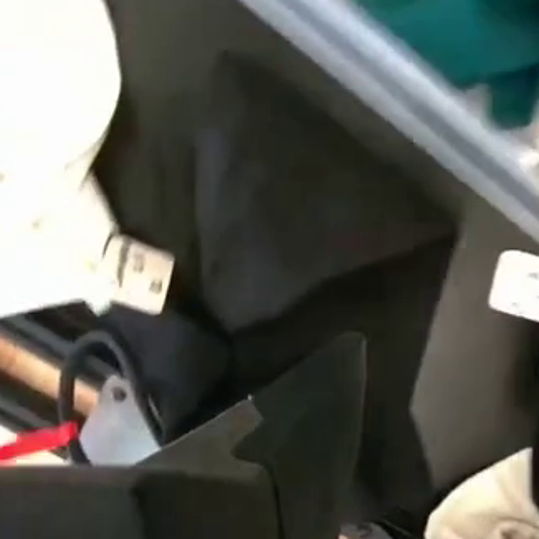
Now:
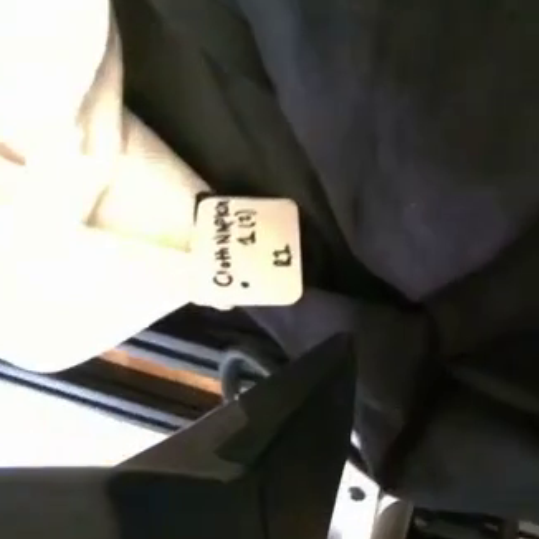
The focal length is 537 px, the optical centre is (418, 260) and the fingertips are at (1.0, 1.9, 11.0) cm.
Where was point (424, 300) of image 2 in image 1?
[234, 333]
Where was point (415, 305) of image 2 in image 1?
[229, 335]
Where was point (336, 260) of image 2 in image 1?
[187, 298]
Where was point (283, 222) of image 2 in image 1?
[163, 265]
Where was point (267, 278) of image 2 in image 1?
[142, 295]
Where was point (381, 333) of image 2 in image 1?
[197, 348]
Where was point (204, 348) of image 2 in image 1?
[58, 338]
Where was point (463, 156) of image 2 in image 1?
[282, 258]
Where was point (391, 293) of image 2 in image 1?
[215, 325]
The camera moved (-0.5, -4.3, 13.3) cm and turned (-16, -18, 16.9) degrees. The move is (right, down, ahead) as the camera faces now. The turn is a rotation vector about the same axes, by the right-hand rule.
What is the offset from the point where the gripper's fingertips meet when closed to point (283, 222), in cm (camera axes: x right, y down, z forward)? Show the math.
Same point in image 1: (163, 265)
Lens distortion: small
With the camera's turn undone = (163, 265) rotated by (16, 18, -16.9) degrees = (334, 165)
Shift in y = 165 - 222 = -57 px
Pixels from centre = 165 - 260 = -95 px
Depth = (focal length * move down - pixels from centre * move ahead) / shift = (537 * (-4.3) - (-95) * 13.3) / (-57) = (-2309.1 - (-1263.5)) / (-57) = -1045.6 / (-57) = 18.3 cm
Right of the camera = (x - centre x) * depth / focal length = (283 - 418) * 18.3 / 537 = -4.6 cm
Down from the camera = (y - centre y) * depth / focal length = (222 - 260) * 18.3 / 537 = -1.3 cm
Offset = (right, down, depth) - fingertips = (-4.6, -1.3, 18.3) - (1.0, 1.9, 11.0) = (-5.6, -3.2, 7.3) cm
Would closing now pinch that exact spot? no
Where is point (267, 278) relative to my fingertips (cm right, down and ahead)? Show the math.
Same point in image 1: (142, 295)
Lens distortion: small
With the camera's turn undone = (142, 295) rotated by (16, 18, -16.9) degrees = (328, 197)
Shift in y = 197 - 278 = -81 px
Pixels from centre = 197 - 260 = -63 px
Depth = (focal length * move down - pixels from centre * move ahead) / shift = (537 * (-4.3) - (-63) * 13.3) / (-81) = (-2309.1 - (-837.9)) / (-81) = -1471.2 / (-81) = 18.2 cm
Right of the camera = (x - centre x) * depth / focal length = (267 - 418) * 18.2 / 537 = -5.1 cm
Down from the camera = (y - centre y) * depth / focal length = (278 - 260) * 18.2 / 537 = 0.6 cm
Offset = (right, down, depth) - fingertips = (-5.1, 0.6, 18.2) - (1.0, 1.9, 11.0) = (-6.1, -1.3, 7.2) cm
Would closing now pinch that exact spot? no
